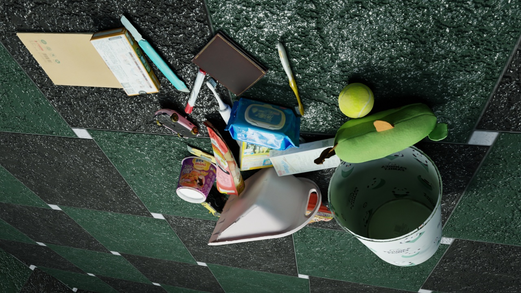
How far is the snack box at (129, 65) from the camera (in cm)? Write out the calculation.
Endpoints: (105, 30), (149, 93)
Physical size ≈ 15.7 cm
Apparent size = √((149 − 105)² + (93 − 30)²) = 77 px
Focal length ≈ 370 px
Depth = focal length × physical size ÷ apparent size = 370 × 15.7 ÷ 77 = 75.4 cm
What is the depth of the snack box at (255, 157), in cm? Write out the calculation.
Endpoints: (239, 163), (271, 163)
Physical size ≈ 7.7 cm
Apparent size = 271 − 239 = 32 px
Depth = focal length × physical size ÷ apparent size = 370 × 7.7 ÷ 32 = 89.0 cm
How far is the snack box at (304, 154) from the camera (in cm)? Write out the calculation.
Endpoints: (274, 167), (337, 156)
Physical size ≈ 15.1 cm
Apparent size = √((337 − 274)² + (167 − 156)²) = 64 px
Depth = focal length × physical size ÷ apparent size = 370 × 15.1 ÷ 64 = 87.3 cm
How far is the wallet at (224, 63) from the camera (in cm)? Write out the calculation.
Endpoints: (205, 45), (253, 85)
Physical size ≈ 12.0 cm
Apparent size = √((253 − 205)² + (85 − 45)²) = 62 px
Depth = focal length × physical size ÷ apparent size = 370 × 12.0 ÷ 62 = 71.6 cm
